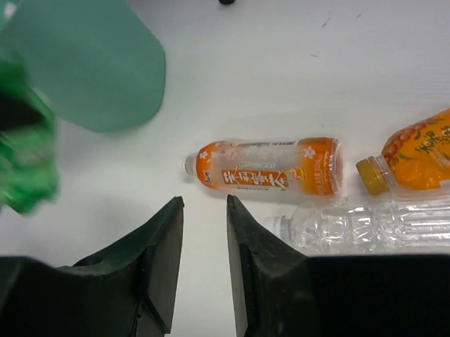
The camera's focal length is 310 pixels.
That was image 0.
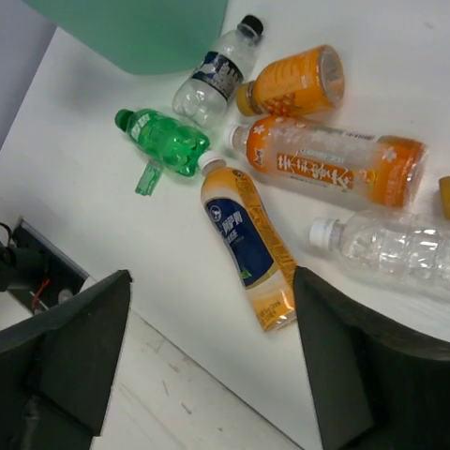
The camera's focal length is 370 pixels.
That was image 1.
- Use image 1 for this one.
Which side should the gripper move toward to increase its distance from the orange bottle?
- Left
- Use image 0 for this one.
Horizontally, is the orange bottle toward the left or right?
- Right
